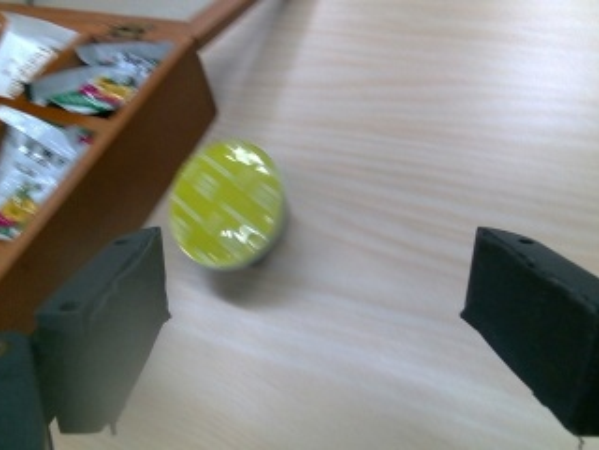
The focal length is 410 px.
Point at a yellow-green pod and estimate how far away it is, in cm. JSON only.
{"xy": [227, 203], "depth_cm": 17.0}
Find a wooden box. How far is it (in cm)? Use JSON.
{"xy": [118, 177], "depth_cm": 18.1}
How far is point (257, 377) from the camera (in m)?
0.162
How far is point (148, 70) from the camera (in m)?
0.208
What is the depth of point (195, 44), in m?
0.207
